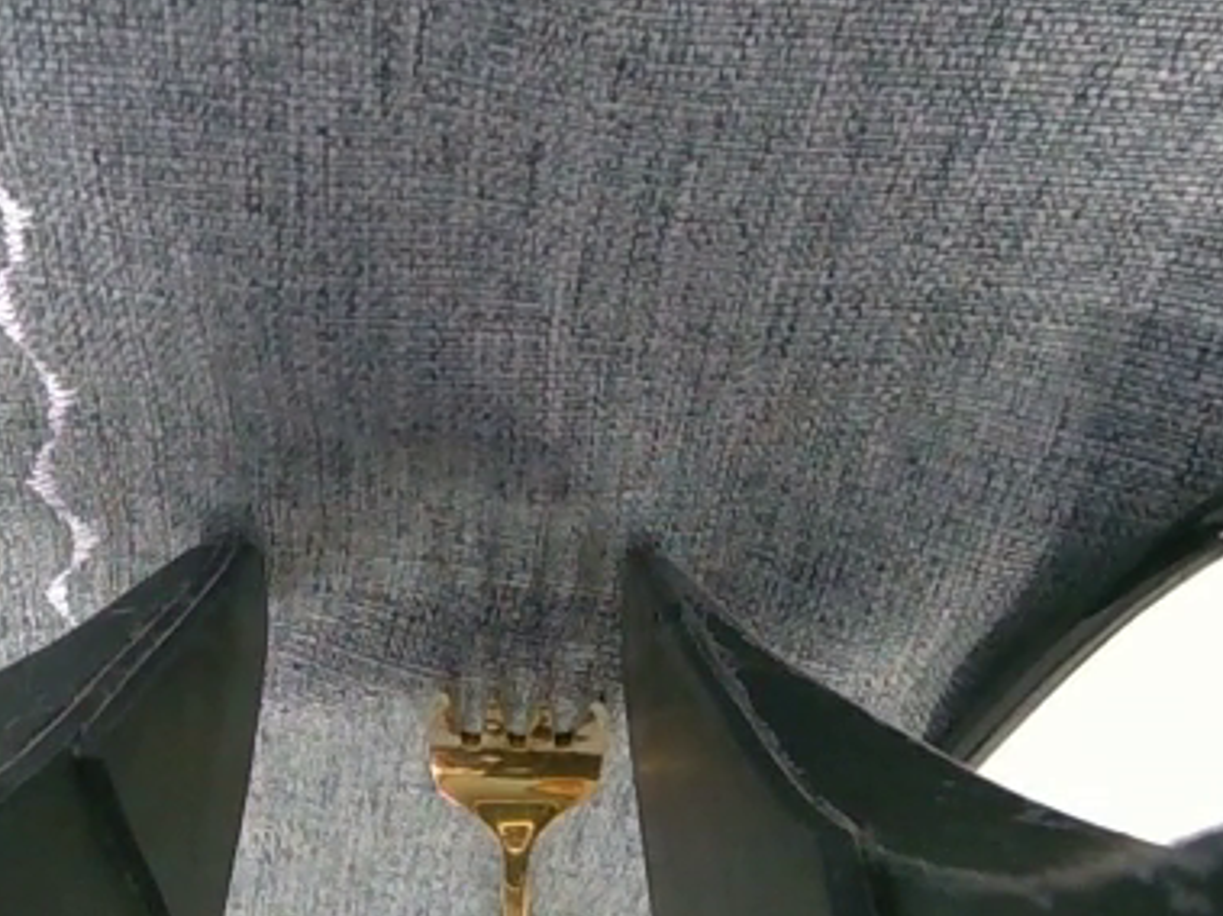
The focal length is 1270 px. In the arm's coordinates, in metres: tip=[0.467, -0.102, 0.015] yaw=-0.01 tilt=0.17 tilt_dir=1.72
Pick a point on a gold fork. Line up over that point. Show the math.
Gold fork: pixel (521, 775)
Going straight down, the gripper lands at: (436, 569)
Offset right in the image ≈ 0.010 m
Offset up in the image ≈ -0.037 m
Image right, in the arm's axes = (cos(yaw), sin(yaw)) = (cos(-0.01), sin(-0.01)) = (1.000, -0.010)
Image up, in the arm's axes = (-sin(yaw), cos(yaw)) = (0.010, 1.000)
Move = offset right × image right + offset up × image up = 0.010 × (1.000, -0.010) + (-0.037) × (0.010, 1.000) = (0.010, -0.037) m
Goal = tip + move = (0.467, -0.102) + (0.010, -0.037) = (0.477, -0.139) m
Distance to move = √(0.010² + (-0.037)²) = 0.038 m
Lined up already (within 0.02 m)? 0.038 ≥ 0.02, so no
